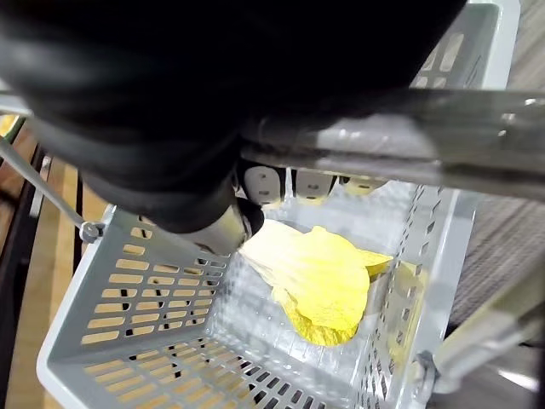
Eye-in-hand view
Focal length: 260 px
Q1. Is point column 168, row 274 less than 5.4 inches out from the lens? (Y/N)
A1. N

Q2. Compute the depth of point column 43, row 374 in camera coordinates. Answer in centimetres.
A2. 22.1 centimetres

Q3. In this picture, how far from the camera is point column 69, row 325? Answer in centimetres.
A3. 23.6 centimetres

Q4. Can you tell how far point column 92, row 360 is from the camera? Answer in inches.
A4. 9.9 inches

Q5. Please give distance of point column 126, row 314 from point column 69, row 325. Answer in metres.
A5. 0.053 metres

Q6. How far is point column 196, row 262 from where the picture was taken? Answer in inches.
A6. 13.5 inches

